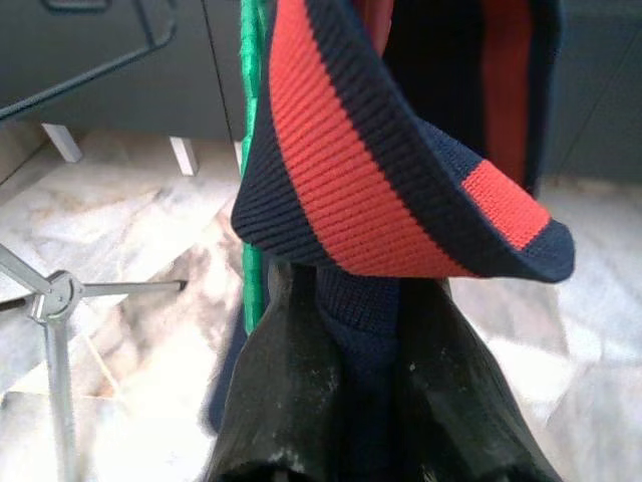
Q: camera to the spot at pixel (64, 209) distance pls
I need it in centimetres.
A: 106.6 centimetres
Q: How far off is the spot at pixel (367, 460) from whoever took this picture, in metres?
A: 0.061 metres
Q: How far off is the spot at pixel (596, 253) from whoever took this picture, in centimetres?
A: 93.4 centimetres
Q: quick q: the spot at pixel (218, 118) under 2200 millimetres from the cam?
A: yes
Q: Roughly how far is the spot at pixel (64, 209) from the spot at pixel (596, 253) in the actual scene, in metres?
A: 1.338 metres
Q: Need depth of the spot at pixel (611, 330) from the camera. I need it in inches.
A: 32.1 inches
